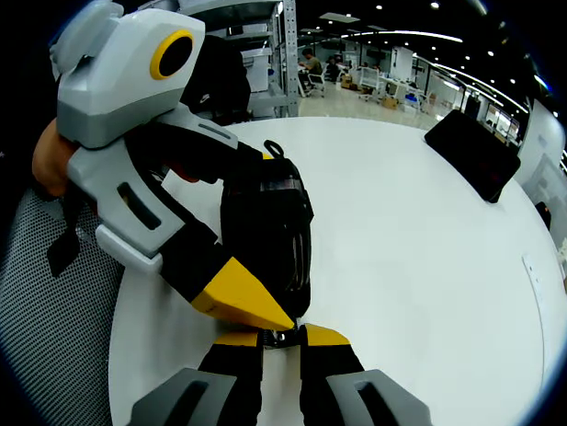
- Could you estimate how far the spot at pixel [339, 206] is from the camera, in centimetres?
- 20.6 centimetres
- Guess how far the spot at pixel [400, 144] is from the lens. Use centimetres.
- 33.3 centimetres
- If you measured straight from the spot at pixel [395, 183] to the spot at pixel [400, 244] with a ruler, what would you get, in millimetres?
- 108 millimetres
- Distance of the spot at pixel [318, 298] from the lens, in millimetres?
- 138 millimetres
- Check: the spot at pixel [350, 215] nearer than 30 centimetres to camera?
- yes
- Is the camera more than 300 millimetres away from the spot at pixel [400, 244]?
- no
